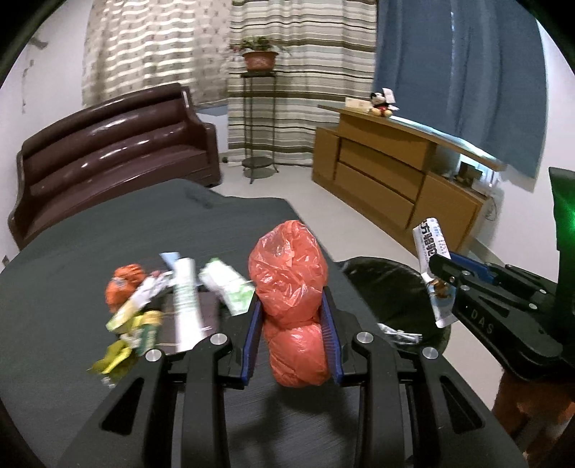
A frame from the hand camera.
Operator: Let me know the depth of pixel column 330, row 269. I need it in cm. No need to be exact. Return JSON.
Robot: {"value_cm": 24}
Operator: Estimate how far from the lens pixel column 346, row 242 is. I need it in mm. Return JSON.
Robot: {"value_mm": 1210}
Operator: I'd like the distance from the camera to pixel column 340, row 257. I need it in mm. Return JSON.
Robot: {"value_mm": 1110}
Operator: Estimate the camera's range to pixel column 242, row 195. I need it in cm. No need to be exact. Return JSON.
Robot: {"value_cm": 161}
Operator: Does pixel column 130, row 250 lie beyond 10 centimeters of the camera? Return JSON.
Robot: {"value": true}
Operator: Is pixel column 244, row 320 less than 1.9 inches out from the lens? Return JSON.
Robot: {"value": false}
